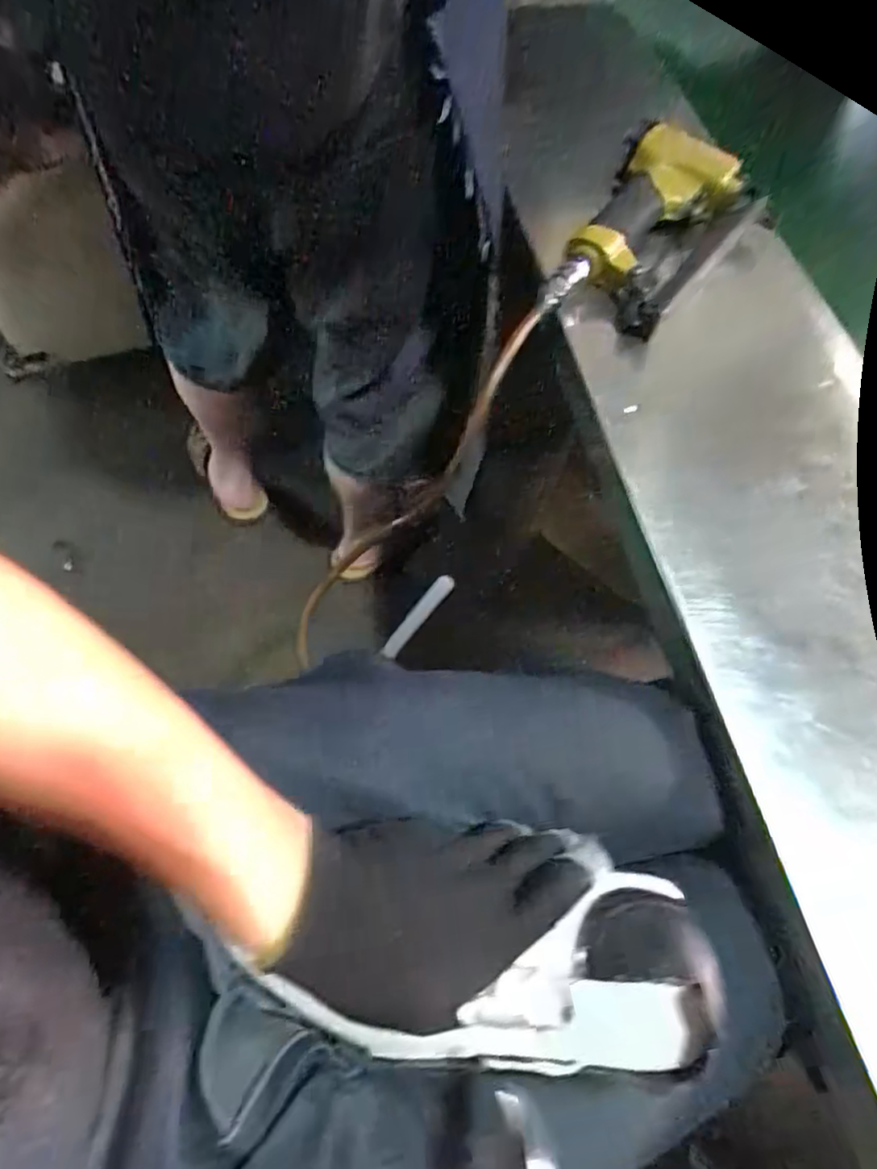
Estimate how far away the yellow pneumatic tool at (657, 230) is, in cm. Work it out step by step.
Opposite edges: (723, 149), (618, 332)
Real size across the line of sight ≈ 17.4 cm
Size in pixels = √((723 - 618)² + (332 - 149)²) = 211 px
Focal length ≈ 640 px
Distance from the camera = focal length · real size / size in pixels = 640 · 17.4 / 211 = 52.8 cm
